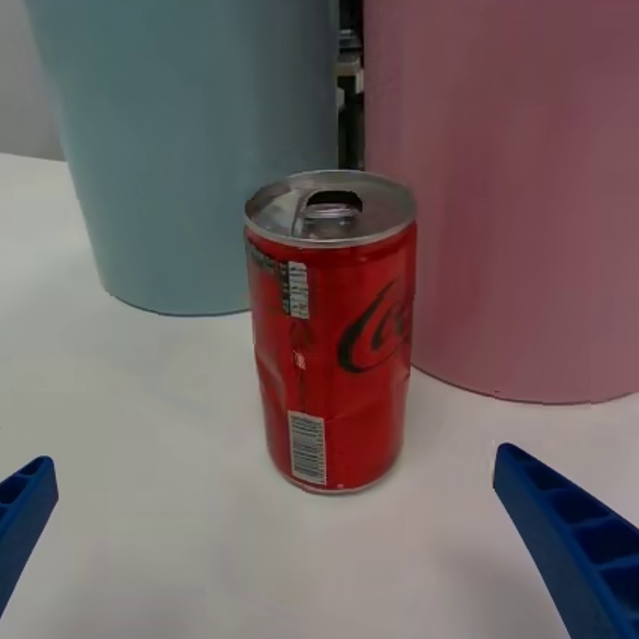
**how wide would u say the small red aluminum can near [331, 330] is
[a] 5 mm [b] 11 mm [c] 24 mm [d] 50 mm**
[d] 50 mm

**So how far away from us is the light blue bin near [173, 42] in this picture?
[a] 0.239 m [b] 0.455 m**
[a] 0.239 m

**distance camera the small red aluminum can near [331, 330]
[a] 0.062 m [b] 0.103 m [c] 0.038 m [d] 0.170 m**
[d] 0.170 m

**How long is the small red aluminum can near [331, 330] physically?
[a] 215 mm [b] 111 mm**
[b] 111 mm

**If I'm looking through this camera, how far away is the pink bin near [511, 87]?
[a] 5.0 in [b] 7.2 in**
[b] 7.2 in

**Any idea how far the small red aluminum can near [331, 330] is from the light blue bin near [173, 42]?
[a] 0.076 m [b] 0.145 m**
[b] 0.145 m

